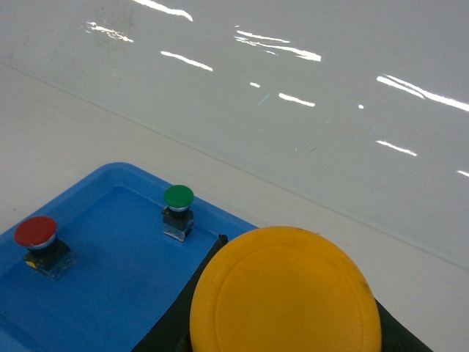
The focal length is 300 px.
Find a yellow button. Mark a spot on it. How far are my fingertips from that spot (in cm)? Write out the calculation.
Where the fingertips would meet: at (264, 248), depth ~ 10.1 cm
Yellow button: at (286, 294), depth ~ 6.3 cm
Ahead = object depth - fingertip depth = 6.3 - 10.1 = -3.8 cm
Right of the fingertips ~ 0.1 cm
Down from the fingertips ~ 0.1 cm
Distance = sqrt(ahead**2 + right**2 + down**2) = sqrt((-3.8)**2 + 0.1**2 + 0.1**2) = 3.8 cm
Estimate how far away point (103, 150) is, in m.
0.538
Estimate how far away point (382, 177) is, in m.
0.499
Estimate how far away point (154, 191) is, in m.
0.454
